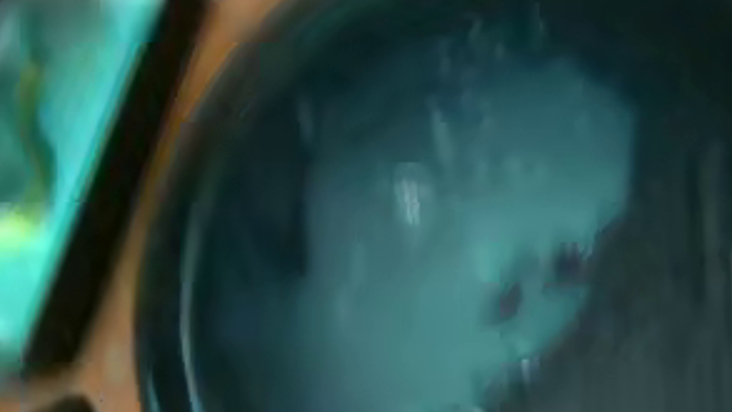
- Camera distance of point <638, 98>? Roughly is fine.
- Point <638, 98> sits about 353 mm away.
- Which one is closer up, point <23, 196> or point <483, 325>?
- Point <483, 325> is closest.
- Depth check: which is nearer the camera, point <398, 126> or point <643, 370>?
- That's point <643, 370>.
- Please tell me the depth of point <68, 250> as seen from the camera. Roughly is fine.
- Approximately 446 mm.
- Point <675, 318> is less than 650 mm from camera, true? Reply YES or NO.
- YES
